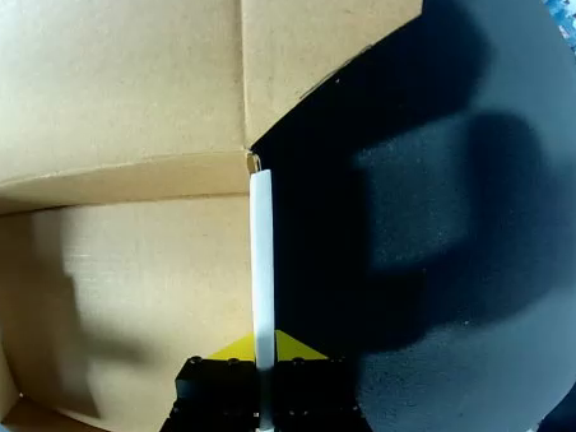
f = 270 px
(1) Less than 20 cm from the camera: is that where the thin wall near (263, 249) is? (yes/no)
Solution: Yes.
(2) Tell me how far into the scene point (105, 128) sits, measured from the camera.
Solution: 9.0 cm.
(3) camera to point (129, 305) distance pls
Solution: 13.4 cm.
(4) What's the distance to point (273, 352) from the camera position?
Solution: 7.1 cm.
(5) Assess if point (102, 108) is at a larger distance from the camera than point (405, 419). (yes/no)
Solution: No.
(6) How far off is point (83, 311) from whoever took this picture?
Solution: 13.2 cm.
